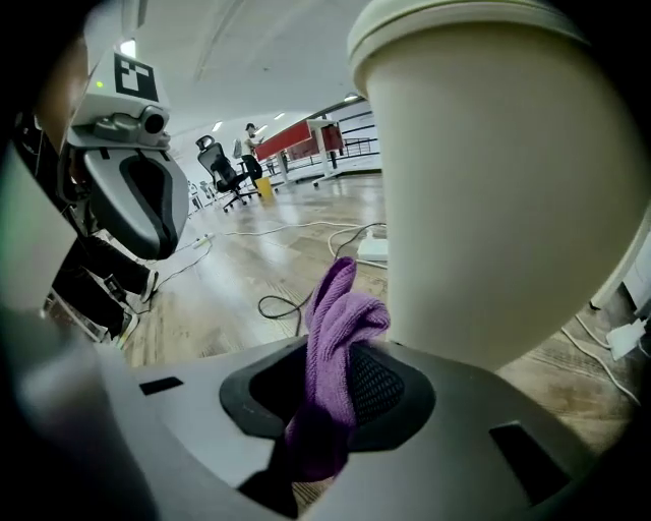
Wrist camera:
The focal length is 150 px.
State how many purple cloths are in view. There is one purple cloth.
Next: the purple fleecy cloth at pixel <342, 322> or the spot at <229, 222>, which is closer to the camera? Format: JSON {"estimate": "purple fleecy cloth at pixel <342, 322>"}
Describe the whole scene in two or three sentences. A gripper holds a bunched-up purple cloth above a wood-look floor in a bright, open indoor space. A large cream-coloured cylindrical object stands on the right, and a grey and white device with a black-and-white square marker is on the left. Cables run across the floor, and office chairs, a desk with red panels and a person are visible in the background.
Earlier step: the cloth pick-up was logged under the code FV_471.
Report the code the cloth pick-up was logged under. The cloth pick-up was logged under the code FV_471.
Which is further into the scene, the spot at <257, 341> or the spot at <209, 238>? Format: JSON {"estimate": "spot at <209, 238>"}
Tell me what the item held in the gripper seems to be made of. It seems to be made of soft, textured fabric.
